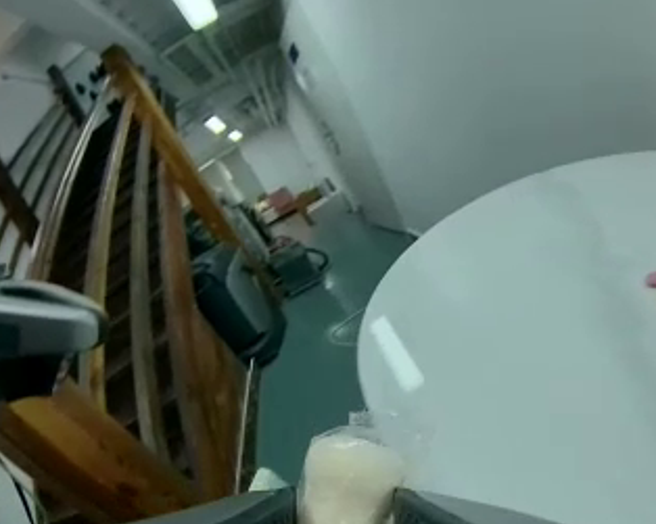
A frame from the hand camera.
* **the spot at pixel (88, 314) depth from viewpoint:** 0.172 m
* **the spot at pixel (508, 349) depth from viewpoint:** 0.177 m
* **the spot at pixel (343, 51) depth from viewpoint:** 1.834 m
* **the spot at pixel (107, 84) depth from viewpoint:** 1.687 m
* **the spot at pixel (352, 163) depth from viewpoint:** 3.061 m
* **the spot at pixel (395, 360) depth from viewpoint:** 0.221 m
